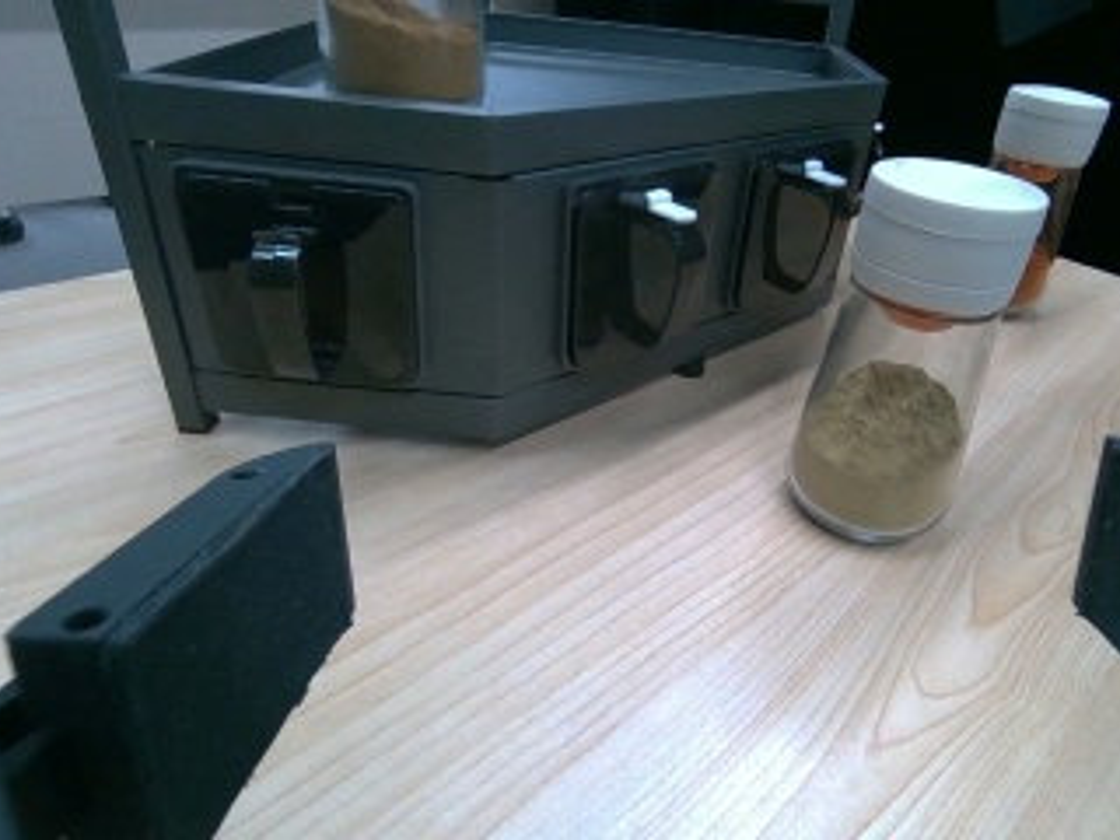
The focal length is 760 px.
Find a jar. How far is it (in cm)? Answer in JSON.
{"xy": [953, 218], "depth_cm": 26.1}
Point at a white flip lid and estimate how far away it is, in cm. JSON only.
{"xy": [1048, 127], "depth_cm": 50.6}
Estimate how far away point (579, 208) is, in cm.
33.6
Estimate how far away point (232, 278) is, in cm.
31.4
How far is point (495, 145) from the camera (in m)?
0.30
